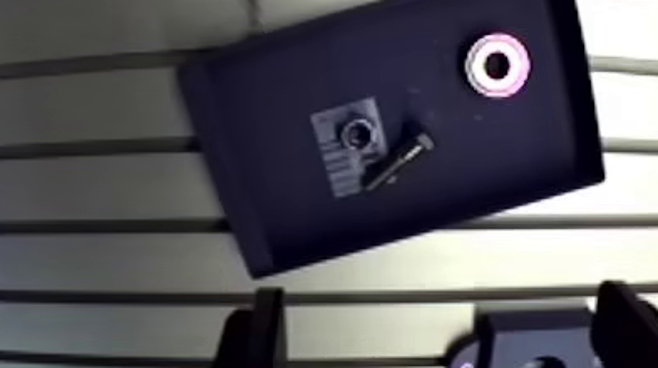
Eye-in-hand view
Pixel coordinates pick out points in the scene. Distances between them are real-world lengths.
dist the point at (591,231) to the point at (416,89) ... 0.148 metres
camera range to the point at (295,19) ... 0.340 metres
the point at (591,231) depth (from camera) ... 0.384 metres
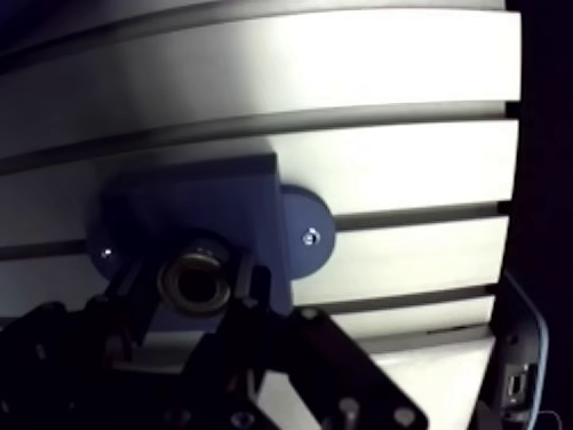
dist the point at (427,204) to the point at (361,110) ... 0.054 metres
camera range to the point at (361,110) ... 0.184 metres
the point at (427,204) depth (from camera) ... 0.198 metres
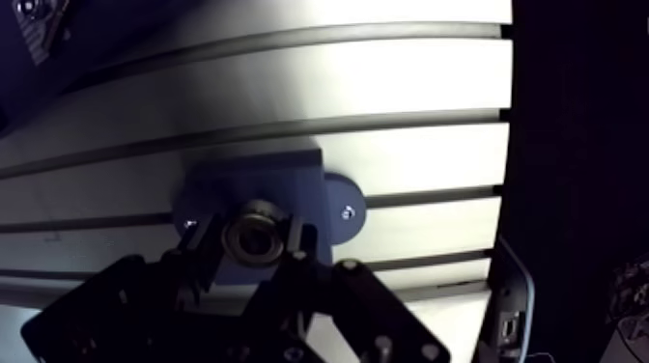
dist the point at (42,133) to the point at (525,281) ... 0.367 metres
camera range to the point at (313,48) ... 0.181 metres
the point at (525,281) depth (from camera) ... 0.246 metres
